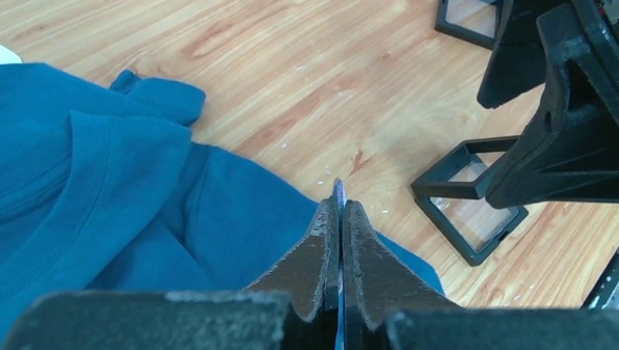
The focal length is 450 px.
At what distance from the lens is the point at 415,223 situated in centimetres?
34.4

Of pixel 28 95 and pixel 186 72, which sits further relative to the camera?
pixel 186 72

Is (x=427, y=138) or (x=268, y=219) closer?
(x=268, y=219)

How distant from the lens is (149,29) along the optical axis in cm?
37.1

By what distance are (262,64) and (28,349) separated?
35.9cm

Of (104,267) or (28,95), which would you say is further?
(28,95)

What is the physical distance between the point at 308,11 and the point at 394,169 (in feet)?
0.548

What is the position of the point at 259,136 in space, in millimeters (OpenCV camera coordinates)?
(-38, -30, 351)

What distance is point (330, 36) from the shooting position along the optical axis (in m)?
0.399

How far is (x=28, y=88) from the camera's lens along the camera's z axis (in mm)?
287

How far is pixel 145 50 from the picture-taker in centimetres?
36.3

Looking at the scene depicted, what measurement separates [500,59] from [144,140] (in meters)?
0.208

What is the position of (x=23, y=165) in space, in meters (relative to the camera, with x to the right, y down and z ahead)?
(-0.153, -0.005, 0.252)

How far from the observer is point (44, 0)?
36.5 centimetres

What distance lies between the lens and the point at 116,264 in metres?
0.254

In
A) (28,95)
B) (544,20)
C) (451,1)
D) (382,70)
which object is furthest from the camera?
(451,1)

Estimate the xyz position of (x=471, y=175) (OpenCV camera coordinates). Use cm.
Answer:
(13.4, 0.0, 36.3)

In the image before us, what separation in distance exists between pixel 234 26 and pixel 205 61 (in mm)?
44

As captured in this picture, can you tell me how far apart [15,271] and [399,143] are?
26.8cm

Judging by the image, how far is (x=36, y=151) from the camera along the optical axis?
25.7 cm

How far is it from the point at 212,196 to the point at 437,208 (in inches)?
6.76

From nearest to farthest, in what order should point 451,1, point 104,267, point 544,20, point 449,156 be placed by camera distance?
point 544,20 < point 104,267 < point 449,156 < point 451,1

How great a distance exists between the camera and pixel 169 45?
0.369m
